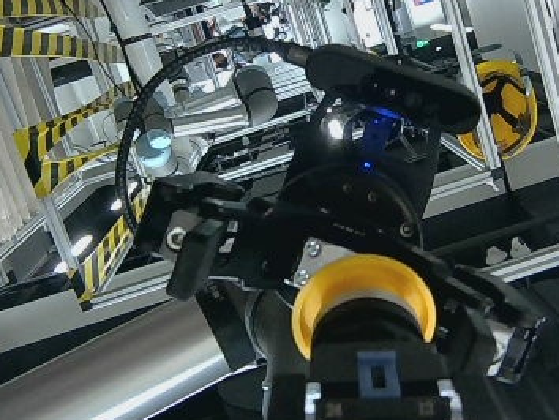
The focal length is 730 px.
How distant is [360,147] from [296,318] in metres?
0.117

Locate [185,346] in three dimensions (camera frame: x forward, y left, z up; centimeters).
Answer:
(51.7, 6.4, -9.3)

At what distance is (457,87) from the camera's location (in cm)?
32.4

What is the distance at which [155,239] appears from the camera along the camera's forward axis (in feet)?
0.863

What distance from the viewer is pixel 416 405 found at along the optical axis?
0.142m

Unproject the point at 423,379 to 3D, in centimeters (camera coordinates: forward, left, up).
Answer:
(15.1, -3.0, -3.5)

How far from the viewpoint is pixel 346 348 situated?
16.7 cm

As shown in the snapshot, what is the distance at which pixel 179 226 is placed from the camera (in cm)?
26.3

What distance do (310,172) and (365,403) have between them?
0.162 metres

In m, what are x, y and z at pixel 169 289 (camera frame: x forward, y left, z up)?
(0.269, 0.039, -0.028)

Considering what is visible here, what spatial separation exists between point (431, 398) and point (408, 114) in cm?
19.9

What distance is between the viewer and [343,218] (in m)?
0.275

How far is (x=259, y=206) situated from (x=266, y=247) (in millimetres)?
18

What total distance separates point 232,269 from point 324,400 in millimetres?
124

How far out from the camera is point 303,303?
207mm

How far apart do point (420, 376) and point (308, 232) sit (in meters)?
0.116

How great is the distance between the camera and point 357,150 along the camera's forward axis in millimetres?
307

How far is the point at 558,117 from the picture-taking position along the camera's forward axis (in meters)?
1.379
